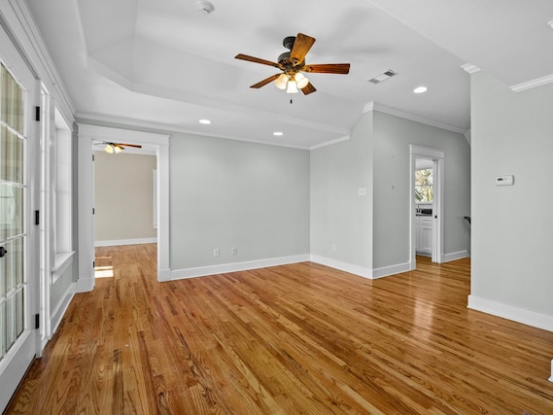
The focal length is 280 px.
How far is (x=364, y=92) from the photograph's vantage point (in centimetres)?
396

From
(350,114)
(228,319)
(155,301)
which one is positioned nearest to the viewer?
(228,319)

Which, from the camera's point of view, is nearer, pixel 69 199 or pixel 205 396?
pixel 205 396

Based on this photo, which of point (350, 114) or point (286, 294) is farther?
point (350, 114)

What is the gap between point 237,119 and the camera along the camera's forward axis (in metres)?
4.09

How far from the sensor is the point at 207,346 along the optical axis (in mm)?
2465

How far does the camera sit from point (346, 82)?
3.62 m

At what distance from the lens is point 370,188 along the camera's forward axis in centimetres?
449

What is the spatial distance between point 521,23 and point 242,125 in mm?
3366

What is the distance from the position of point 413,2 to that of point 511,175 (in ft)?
7.21

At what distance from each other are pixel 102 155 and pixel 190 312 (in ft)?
22.2

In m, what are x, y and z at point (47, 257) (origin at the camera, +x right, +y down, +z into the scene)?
(-2.00, 0.43, 2.58)

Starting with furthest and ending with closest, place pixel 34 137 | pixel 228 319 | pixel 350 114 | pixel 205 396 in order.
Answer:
1. pixel 350 114
2. pixel 228 319
3. pixel 34 137
4. pixel 205 396

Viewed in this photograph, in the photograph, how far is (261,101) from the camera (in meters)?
3.89

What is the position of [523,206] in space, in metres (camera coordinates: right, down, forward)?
(2.52, -0.01, 2.78)

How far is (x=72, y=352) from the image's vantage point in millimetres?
2421

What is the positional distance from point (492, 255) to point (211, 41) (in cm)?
372

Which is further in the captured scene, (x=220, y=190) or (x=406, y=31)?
(x=220, y=190)

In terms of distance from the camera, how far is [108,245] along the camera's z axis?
26.8 ft

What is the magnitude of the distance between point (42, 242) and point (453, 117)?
6005 millimetres

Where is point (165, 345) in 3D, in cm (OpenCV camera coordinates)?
(-95, 119, 250)

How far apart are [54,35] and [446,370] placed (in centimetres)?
378

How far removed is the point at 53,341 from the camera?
8.58 feet
